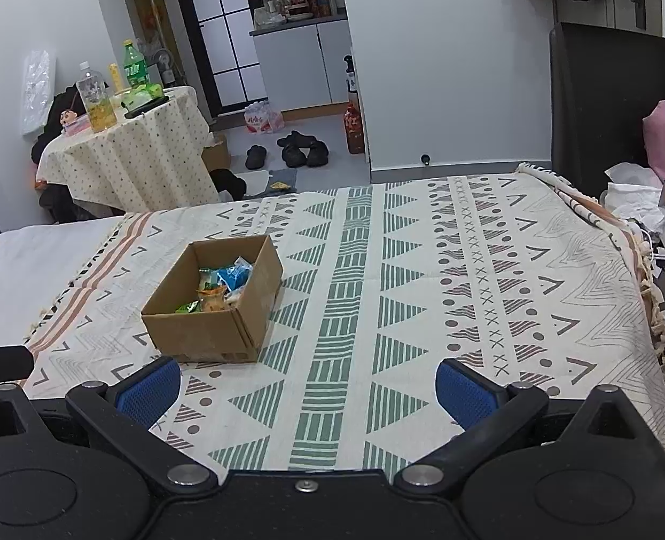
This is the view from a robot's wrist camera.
(1) Determine whether point <118, 274> is positioned at a distance of less than 2 m from the camera. Write 1 for yes and 0 for no.
Solution: 1
(2) Point <118, 274> from point <193, 143>, distance, in m? Number only.
Solution: 0.61
(3) How far is point <56, 339> from me, looking through this camera, in m? Number only.
Solution: 0.64
